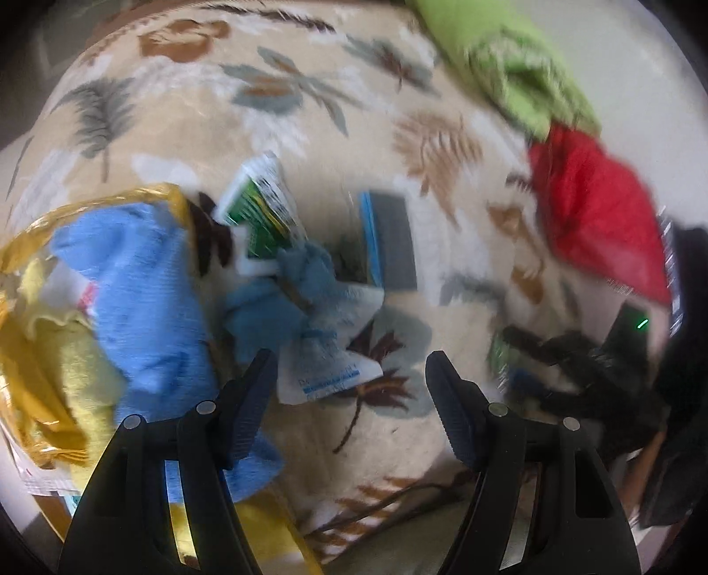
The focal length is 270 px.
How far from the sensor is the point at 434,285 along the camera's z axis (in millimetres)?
226

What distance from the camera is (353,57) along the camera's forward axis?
255mm

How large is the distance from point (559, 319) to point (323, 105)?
0.390 meters

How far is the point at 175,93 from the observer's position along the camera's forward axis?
0.145m

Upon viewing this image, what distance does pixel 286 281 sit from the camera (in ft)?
0.475

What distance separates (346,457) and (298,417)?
1.93 inches

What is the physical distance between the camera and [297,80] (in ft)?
0.695

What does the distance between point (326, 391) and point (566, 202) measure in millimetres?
381

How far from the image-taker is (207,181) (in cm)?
16.3

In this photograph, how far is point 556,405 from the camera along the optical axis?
0.195m

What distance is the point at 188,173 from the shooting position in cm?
15.6

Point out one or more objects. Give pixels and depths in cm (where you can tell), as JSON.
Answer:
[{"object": "yellow cloth", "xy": [57, 367]}, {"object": "green-and-white packet", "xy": [261, 208], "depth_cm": 15.5}, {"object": "white sachet", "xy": [327, 362], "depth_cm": 15.3}, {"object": "red pouch", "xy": [597, 208]}, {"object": "small blue-grey pouch", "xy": [305, 274], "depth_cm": 14.7}, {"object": "leaf-print blanket", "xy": [309, 132], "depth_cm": 19.8}]

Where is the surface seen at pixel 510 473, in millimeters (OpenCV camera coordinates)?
(40, 46, 47)

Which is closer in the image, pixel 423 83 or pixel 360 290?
pixel 360 290

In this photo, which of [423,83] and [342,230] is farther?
[423,83]

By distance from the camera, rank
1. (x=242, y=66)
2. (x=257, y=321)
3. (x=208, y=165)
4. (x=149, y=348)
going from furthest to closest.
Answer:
(x=242, y=66) > (x=208, y=165) > (x=257, y=321) > (x=149, y=348)

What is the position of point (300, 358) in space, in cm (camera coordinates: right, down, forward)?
(-2.9, 3.9, 15.2)

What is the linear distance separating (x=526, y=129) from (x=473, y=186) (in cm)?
18.8
